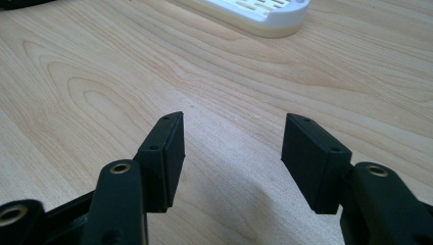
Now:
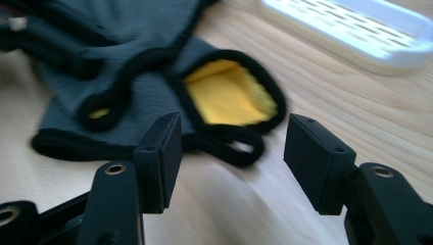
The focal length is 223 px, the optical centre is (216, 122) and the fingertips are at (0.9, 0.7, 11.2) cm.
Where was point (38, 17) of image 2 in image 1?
out of view
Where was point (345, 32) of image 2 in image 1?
[235, 2]
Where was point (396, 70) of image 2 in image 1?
[277, 32]
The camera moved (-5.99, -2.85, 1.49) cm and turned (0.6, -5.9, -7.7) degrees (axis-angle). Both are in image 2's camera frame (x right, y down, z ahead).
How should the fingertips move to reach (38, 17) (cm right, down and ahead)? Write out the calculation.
Same point in image 1: out of view, so can't triangulate
Estimated depth ≈ 13.9 cm
Right of the camera = (x - centre x) · depth / focal length = (38 - 216) · 13.9 / 223 = -11.1 cm
Down from the camera = (y - centre y) · depth / focal length = (17 - 122) · 13.9 / 223 = -6.5 cm
Offset = (right, down, depth) - fingertips = (-11.1, -6.5, 13.9) - (0.9, 0.7, 11.2) = (-12.0, -7.2, 2.7) cm
If I closed now, would that point be between the fingertips? no
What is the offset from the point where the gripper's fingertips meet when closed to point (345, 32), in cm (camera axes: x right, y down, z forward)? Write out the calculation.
Same point in image 1: (235, 2)
Lens distortion: small
With the camera's turn undone = (235, 2) rotated by (-0.6, 5.9, 7.7) degrees = (274, 8)
Parallax in x = 274 - 345 = -71 px
Pixels from centre = 274 - 216 = 58 px
Depth = (focal length · move right - pixels from centre · move ahead) / parallax = (223 · (-5.99) - 58 · 1.49) / (-71) = (-1335.77 - 86.42) / (-71) = -1422.19 / (-71) = 20.0 cm
Right of the camera ≈ 11.7 cm
Down from the camera ≈ -8.2 cm
Offset = (right, down, depth) - fingertips = (11.7, -8.2, 20.0) - (0.9, 0.7, 11.2) = (10.8, -8.9, 8.8) cm
If I closed now, would that point be between the fingertips? no
